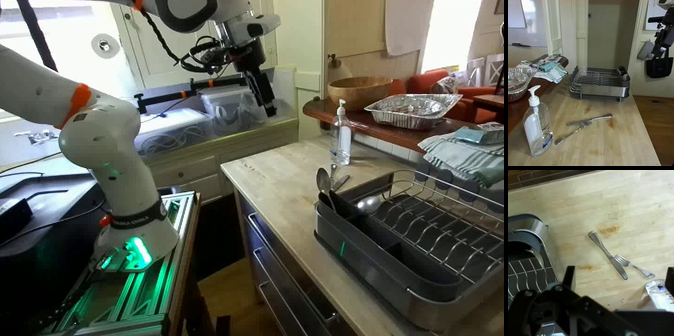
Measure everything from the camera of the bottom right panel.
Operator: Say the depth of the pump bottle at pixel (663, 300).
Robot: The camera sees the pump bottle at pixel (663, 300) at a depth of 61.4 cm.
Operator: I need to know which is nearer the camera, the point at (546, 241) or the point at (560, 261).
Robot: Between the point at (546, 241) and the point at (560, 261), the lens is nearest to the point at (546, 241).
Operator: How far does the camera sit from the silver fork at pixel (629, 264)?
Robot: The camera sees the silver fork at pixel (629, 264) at a depth of 60.0 cm.
Operator: In this picture, how far from the camera is the knife at pixel (610, 256)?
Robot: The picture puts the knife at pixel (610, 256) at a depth of 57.6 cm.
